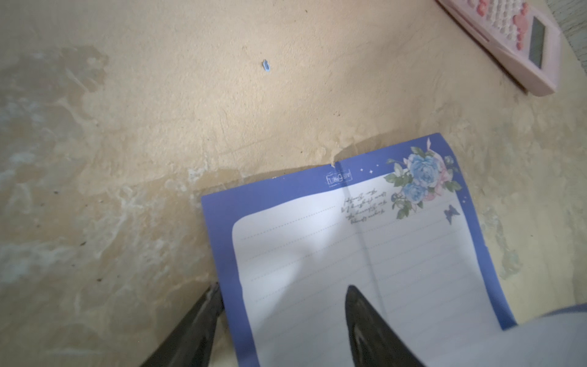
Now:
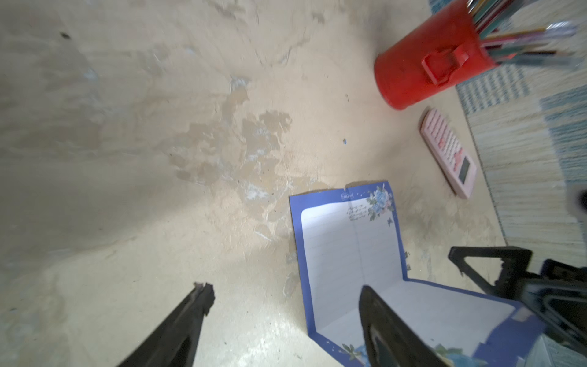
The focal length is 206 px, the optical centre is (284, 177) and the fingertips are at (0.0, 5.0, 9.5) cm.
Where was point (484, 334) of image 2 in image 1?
out of view
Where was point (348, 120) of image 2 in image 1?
[265, 19]
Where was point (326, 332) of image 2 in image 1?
out of view
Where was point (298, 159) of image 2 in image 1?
[146, 140]
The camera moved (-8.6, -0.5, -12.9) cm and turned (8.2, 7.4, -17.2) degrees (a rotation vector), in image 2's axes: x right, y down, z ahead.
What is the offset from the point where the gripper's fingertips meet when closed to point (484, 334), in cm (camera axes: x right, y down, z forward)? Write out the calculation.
Same point in image 1: out of view, so can't triangulate
Estimated depth ≈ 16.2 cm
Right of the camera ≈ 15.9 cm
Down from the camera ≈ 11.6 cm
Offset = (right, down, depth) - fingertips = (15.9, 11.6, 16.2) - (0.0, 5.0, 9.5) = (15.9, 6.6, 6.7) cm
Would the fingertips close on that exact spot? no
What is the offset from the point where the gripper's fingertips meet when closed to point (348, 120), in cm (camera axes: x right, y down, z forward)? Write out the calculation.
Same point in image 1: (265, 19)
Lens distortion: small
With the camera's turn undone = (265, 19) rotated by (-8.2, -7.4, 17.2) degrees = (281, 58)
Shift in x = 281 - 348 = -67 px
Pixels from centre = 281 - 284 = -3 px
Depth = (focal length * move right - pixels from centre * move ahead) / shift = (206 * (-8.6) - (-3) * (-12.9)) / (-67) = (-1771.6 - 38.7) / (-67) = -1810.3 / (-67) = 27.0 cm
Right of the camera ≈ 8.5 cm
Down from the camera ≈ -7.1 cm
Offset = (right, down, depth) - fingertips = (8.5, -7.1, 27.0) - (0.0, 5.0, 9.5) = (8.5, -12.1, 17.5) cm
Would the fingertips close on that exact spot? no
